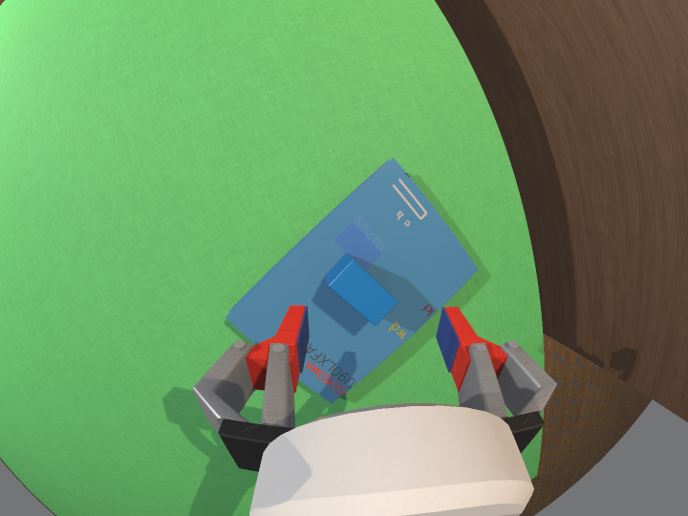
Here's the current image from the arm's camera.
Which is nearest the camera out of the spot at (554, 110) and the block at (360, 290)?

block at (360, 290)

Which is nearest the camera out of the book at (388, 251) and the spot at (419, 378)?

book at (388, 251)

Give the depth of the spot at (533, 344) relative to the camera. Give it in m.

0.275

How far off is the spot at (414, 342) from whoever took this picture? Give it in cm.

24.5

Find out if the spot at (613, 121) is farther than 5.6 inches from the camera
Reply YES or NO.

YES

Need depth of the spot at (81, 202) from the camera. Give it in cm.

17.4

